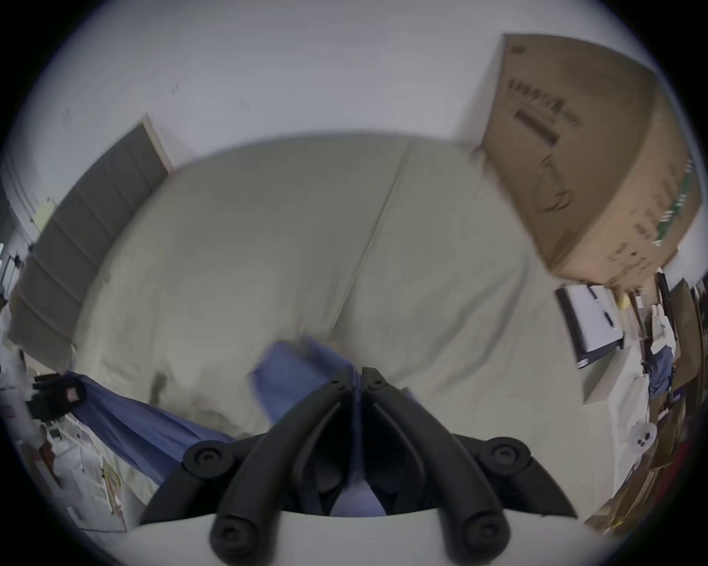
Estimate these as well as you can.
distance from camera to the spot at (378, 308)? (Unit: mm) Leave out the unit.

293

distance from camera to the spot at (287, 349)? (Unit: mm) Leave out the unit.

253

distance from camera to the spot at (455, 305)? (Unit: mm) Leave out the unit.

288

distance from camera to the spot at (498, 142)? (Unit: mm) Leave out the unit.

471

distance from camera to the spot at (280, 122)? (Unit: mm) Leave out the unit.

629

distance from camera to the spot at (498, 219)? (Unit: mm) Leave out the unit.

384

